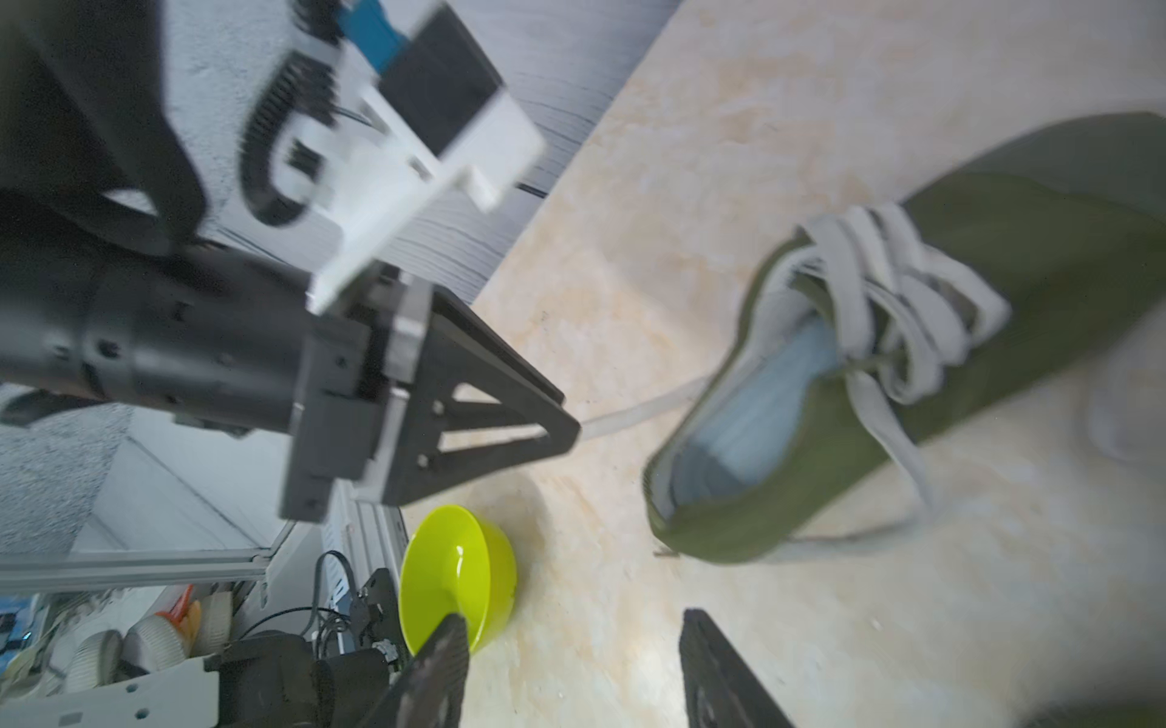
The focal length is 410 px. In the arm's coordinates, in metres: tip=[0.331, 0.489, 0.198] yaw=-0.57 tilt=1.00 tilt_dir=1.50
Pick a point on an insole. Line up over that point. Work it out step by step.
Insole: pixel (735, 448)
Spot straight below the gripper: (770, 580)
Error right in the image ≈ -0.002 m
Error up in the image ≈ 0.064 m
Image right, in the arm's axes = (cos(yaw), sin(yaw)) = (cos(-0.57), sin(-0.57)) = (0.842, -0.540)
Image up, in the arm's axes = (-sin(yaw), cos(yaw)) = (0.540, 0.842)
Move = error right × image right + error up × image up = -0.002 × (0.842, -0.540) + 0.064 × (0.540, 0.842) = (0.033, 0.055) m
New position = tip + move = (0.331, 0.489) + (0.033, 0.055) = (0.364, 0.544) m
Distance to move = √(0.033² + 0.055²) = 0.064 m
Lined up before the move (within 0.02 m)? 0.064 ≥ 0.02, so no
